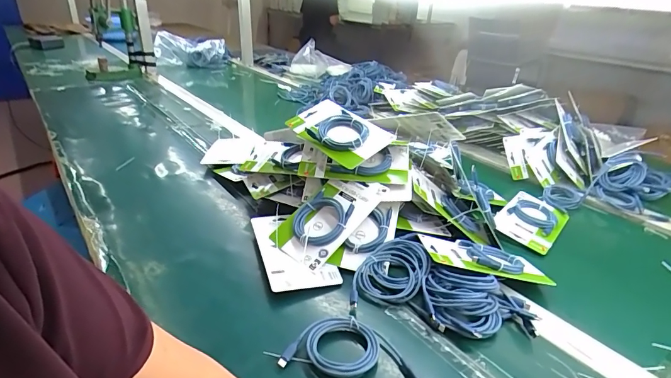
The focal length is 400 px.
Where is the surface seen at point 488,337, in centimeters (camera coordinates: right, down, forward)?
(18.4, 18.0, 48.3)

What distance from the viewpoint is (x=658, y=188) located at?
32.19 inches

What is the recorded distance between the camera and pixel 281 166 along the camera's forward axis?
0.705 m

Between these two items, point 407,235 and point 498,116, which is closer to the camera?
point 407,235

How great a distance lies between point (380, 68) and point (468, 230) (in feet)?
3.233

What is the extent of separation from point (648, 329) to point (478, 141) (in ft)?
2.116

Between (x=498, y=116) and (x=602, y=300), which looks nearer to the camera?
(x=602, y=300)

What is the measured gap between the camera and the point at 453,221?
2.114 feet

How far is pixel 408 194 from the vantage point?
25.32 inches

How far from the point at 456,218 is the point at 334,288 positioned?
0.763 feet

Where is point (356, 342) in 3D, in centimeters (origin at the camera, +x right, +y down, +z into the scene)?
(2.5, 18.1, 47.2)

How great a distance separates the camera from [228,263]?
1.925 ft

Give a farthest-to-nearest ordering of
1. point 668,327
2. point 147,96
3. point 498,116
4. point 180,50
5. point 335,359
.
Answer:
point 180,50 > point 147,96 > point 498,116 > point 668,327 > point 335,359

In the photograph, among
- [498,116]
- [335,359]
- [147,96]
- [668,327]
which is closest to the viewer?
[335,359]

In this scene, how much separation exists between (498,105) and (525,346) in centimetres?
68.3

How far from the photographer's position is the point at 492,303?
1.651ft

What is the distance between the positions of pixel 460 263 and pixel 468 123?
1.955ft

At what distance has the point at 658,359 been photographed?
0.484m

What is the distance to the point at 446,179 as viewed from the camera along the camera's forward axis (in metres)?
0.785

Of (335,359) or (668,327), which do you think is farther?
(668,327)

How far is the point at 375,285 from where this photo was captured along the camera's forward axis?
1.834ft

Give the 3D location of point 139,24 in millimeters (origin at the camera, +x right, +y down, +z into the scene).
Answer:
(-764, -641, 1561)

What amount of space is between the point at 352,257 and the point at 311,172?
0.154 metres
